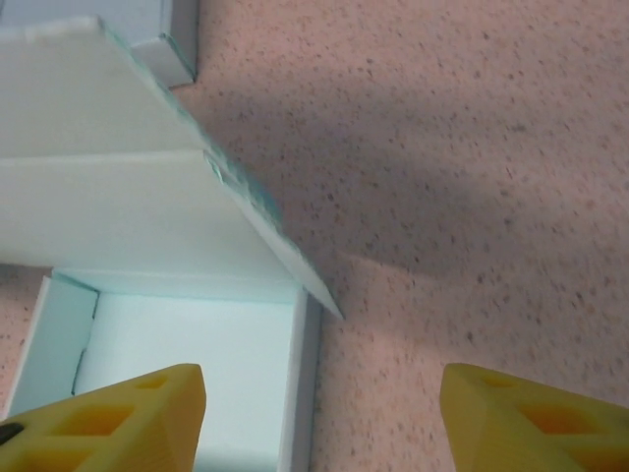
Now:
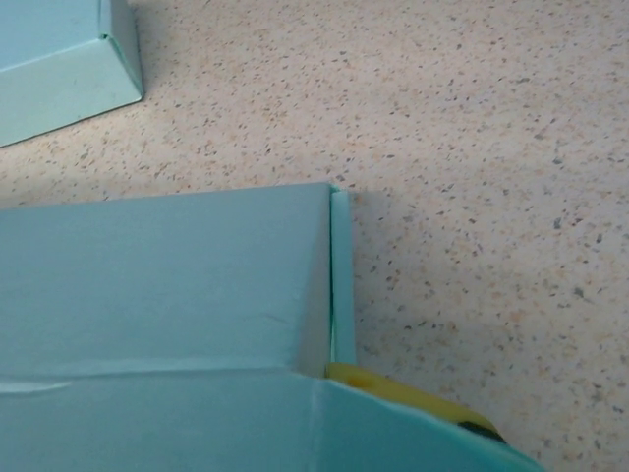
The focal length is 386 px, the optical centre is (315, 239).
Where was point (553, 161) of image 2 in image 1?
[505, 218]
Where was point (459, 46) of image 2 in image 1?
[476, 73]
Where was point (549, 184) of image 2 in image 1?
[491, 239]
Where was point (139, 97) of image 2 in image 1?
[191, 80]
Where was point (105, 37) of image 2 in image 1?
[164, 36]
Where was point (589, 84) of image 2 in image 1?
[576, 143]
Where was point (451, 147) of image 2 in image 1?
[426, 186]
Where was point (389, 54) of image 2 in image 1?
[410, 70]
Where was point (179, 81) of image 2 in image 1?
[226, 65]
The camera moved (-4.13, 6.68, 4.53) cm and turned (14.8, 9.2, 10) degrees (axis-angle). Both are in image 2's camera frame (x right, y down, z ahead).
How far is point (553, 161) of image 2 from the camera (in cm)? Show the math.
Match in image 1: (505, 218)
Lens distortion: small
Corrected for the turn = (505, 218) rotated by (-14.8, -9.2, -10) degrees = (437, 291)
Shift in y = 291 − 161 = 130 px
Pixels from centre = 291 − 239 = 52 px
Depth = (focal length × move down − pixels from centre × move ahead) / shift = (386 × 6.68 − 52 × 4.53) / 130 = (2578.48 − 235.56) / 130 = 2342.92 / 130 = 18.0 cm
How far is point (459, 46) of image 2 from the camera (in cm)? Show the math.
Match in image 1: (476, 73)
Lens distortion: small
Corrected for the turn = (476, 73) rotated by (-14.8, -9.2, -10) degrees = (379, 169)
Shift in y = 169 − 46 = 123 px
Pixels from centre = 169 − 239 = -70 px
Depth = (focal length × move down − pixels from centre × move ahead) / shift = (386 × 6.68 − (-70) × 4.53) / 123 = (2578.48 − (-317.1)) / 123 = 2895.58 / 123 = 23.5 cm
